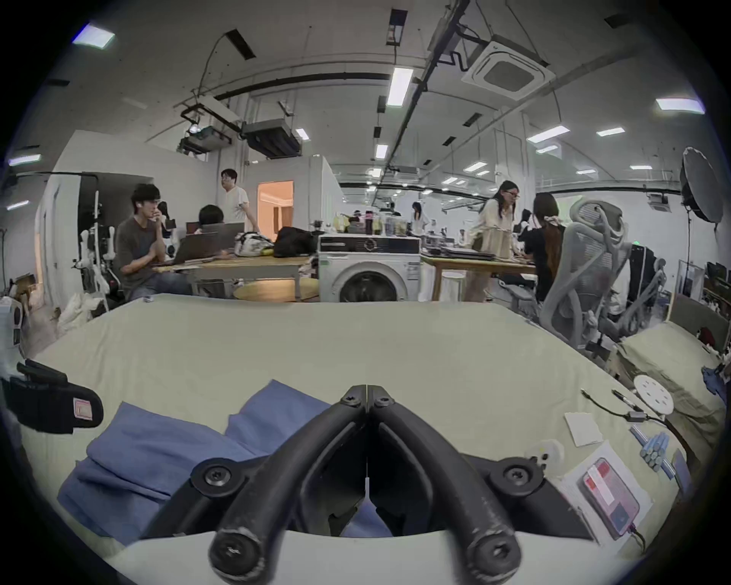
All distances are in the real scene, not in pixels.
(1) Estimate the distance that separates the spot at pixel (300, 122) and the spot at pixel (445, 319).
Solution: 753.0 cm
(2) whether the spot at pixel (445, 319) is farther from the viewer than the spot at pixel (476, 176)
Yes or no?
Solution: no
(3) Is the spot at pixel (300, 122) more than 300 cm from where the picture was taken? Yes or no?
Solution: yes
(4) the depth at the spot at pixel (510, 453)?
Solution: 21.9 cm
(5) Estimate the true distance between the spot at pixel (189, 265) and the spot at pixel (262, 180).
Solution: 561.9 cm
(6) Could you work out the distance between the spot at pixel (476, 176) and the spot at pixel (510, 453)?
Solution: 826.7 cm
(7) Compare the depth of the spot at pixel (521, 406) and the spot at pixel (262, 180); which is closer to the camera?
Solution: the spot at pixel (521, 406)
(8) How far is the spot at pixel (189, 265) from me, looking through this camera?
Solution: 89.1 cm
